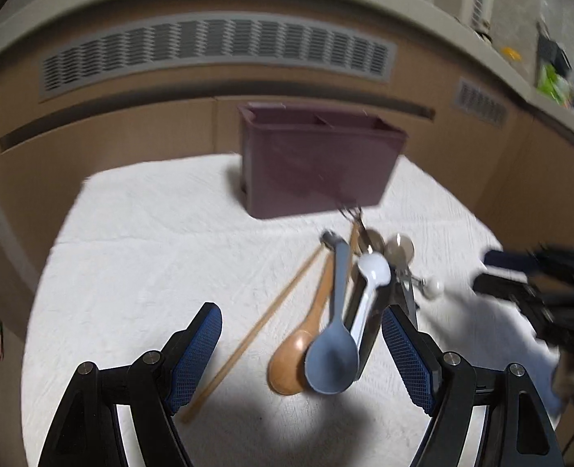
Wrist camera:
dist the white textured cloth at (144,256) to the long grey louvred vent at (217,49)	28 cm
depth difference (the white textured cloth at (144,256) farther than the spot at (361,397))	7 cm
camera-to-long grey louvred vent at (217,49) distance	27 cm
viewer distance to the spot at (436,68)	35 cm
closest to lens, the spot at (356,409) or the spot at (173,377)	the spot at (173,377)
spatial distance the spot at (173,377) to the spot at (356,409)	13 cm
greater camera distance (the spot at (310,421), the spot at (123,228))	the spot at (123,228)
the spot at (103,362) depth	13 cm
